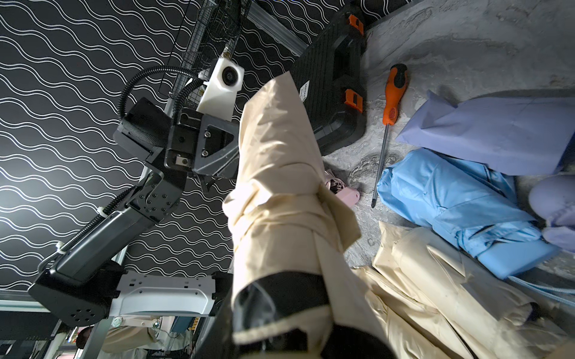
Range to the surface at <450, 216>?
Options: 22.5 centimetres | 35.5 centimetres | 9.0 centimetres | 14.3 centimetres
22.5 centimetres
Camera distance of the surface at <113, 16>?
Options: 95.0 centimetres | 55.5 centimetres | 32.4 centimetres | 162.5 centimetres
55.5 centimetres
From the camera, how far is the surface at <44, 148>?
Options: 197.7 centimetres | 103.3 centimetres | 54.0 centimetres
54.0 centimetres
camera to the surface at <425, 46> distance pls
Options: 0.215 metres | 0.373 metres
0.373 metres
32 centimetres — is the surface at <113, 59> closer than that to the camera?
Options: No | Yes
No
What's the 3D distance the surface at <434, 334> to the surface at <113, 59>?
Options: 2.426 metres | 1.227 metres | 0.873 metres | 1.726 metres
0.873 metres
